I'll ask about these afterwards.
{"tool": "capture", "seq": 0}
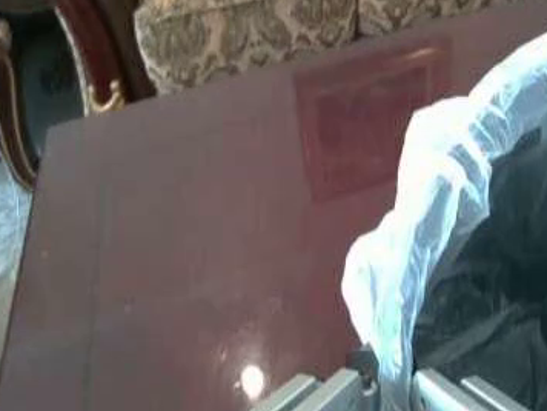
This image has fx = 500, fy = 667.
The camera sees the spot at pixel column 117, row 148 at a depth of 81.4 centimeters.
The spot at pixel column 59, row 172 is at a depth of 80.2 centimeters.
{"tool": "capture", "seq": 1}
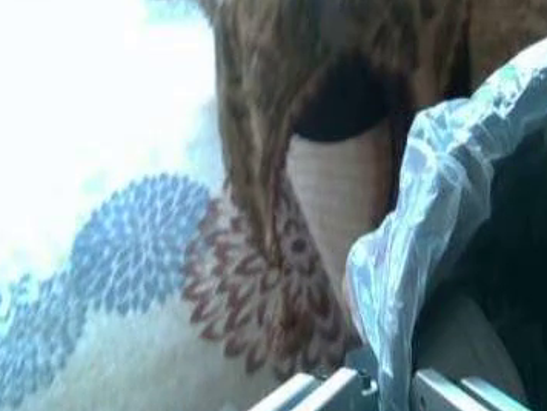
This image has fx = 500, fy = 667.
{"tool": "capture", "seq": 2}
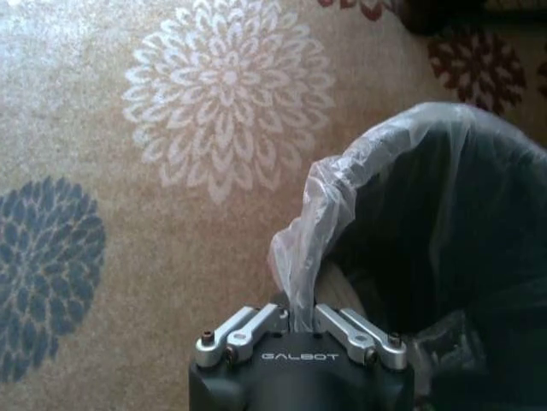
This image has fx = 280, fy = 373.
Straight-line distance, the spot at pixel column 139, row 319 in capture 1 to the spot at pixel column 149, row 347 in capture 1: 5.3 centimeters.
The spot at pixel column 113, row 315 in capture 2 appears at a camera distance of 47.7 centimeters.
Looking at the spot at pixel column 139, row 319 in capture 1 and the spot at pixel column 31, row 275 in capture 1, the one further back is the spot at pixel column 31, row 275 in capture 1.
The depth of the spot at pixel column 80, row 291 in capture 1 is 109.9 centimeters.
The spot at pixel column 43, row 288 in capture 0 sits 66.9 centimeters from the camera.
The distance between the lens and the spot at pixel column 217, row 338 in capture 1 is 94.9 centimeters.
